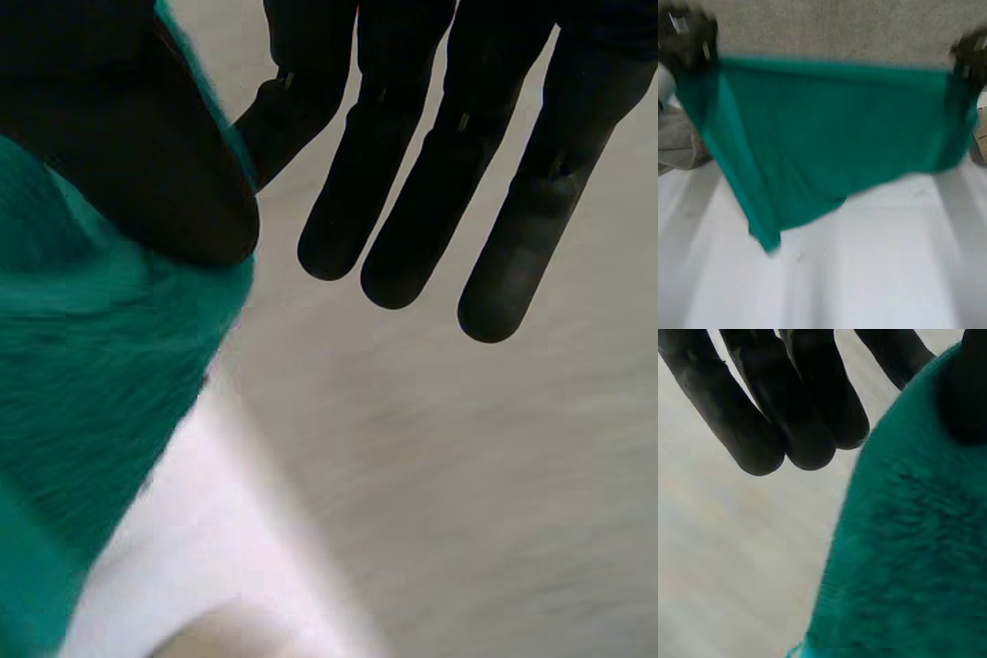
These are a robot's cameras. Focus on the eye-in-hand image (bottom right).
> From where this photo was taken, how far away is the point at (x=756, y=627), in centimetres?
It's roughly 54.8 centimetres from the lens.
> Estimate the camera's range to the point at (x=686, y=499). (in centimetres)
It's about 54.3 centimetres away.
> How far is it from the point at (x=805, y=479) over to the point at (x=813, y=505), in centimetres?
My estimate is 3.8 centimetres.
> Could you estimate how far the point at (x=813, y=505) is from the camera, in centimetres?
55.8 centimetres or so.
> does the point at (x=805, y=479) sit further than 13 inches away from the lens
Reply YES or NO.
YES
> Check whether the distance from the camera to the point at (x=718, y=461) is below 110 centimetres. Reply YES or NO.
YES
